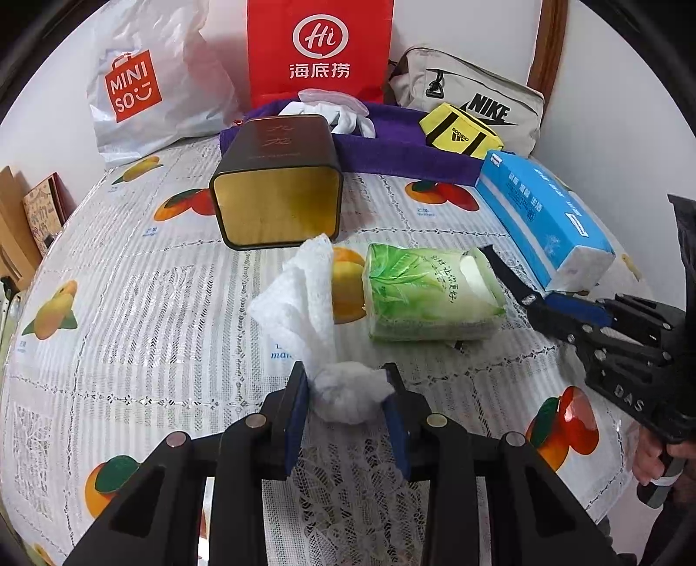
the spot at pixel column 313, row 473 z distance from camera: 0.099 metres
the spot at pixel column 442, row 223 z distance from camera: 0.215 metres
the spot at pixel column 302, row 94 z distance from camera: 0.235 metres
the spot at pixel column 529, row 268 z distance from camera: 0.193 metres
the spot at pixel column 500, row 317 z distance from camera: 0.121 metres
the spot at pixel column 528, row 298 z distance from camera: 0.166 metres
